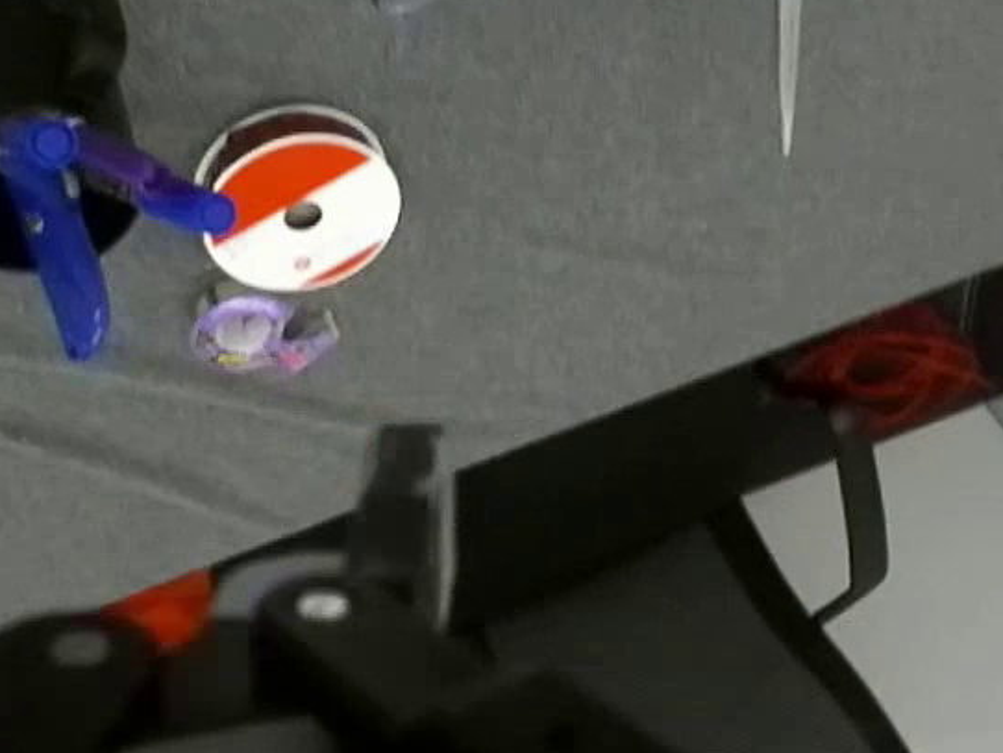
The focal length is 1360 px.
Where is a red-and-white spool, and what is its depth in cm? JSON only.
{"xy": [298, 167], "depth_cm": 65.6}
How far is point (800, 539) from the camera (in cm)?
170.2
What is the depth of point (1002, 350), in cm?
207.6
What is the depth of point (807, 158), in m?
0.81
